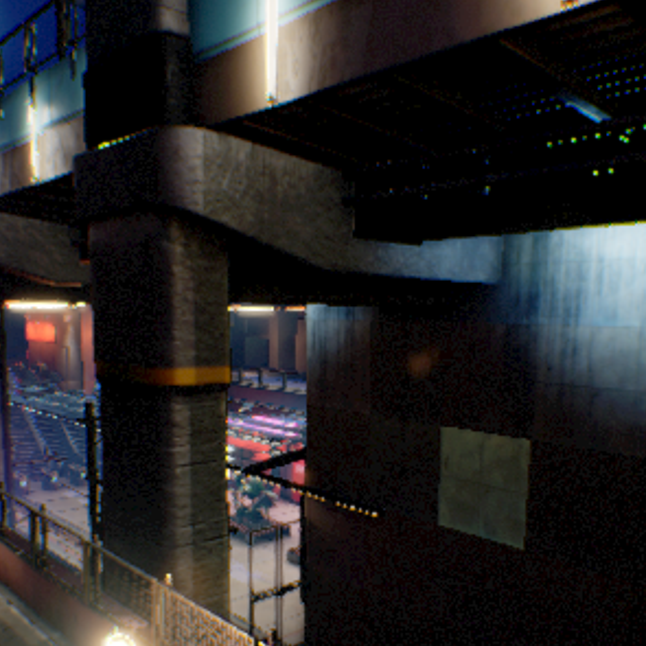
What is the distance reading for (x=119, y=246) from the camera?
14144 millimetres

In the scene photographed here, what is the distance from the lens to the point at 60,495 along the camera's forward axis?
4594cm

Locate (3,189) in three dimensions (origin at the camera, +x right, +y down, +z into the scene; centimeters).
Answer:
(-906, -358, 2126)

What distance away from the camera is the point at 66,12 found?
17.0m

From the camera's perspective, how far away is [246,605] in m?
28.2

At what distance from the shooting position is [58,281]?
25.2 meters

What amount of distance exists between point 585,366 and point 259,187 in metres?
8.94

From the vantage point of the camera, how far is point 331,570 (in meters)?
23.8

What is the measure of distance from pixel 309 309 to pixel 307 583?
988 centimetres

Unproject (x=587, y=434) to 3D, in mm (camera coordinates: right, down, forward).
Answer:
(6530, 2816, 16697)

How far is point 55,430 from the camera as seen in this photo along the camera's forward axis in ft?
186

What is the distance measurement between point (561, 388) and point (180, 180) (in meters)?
10.4

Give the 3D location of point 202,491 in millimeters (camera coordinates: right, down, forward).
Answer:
(-2348, 3392, 13549)

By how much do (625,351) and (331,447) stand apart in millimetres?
10860

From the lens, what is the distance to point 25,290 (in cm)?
2584

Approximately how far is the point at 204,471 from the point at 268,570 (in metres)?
20.8

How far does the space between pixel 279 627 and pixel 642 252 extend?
62.7ft

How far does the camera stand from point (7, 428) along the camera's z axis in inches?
996
